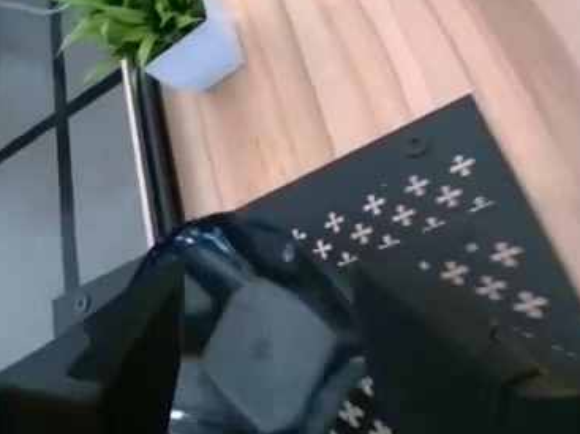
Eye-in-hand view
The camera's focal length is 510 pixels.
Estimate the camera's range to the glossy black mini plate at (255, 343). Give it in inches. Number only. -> 6.2
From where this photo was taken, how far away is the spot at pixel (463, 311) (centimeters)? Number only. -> 8.2
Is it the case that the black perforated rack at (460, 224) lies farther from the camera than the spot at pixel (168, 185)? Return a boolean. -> false
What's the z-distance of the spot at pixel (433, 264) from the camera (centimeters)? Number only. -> 16.9
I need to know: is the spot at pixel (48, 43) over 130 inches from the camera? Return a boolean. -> false
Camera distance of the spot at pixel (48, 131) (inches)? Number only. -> 74.2
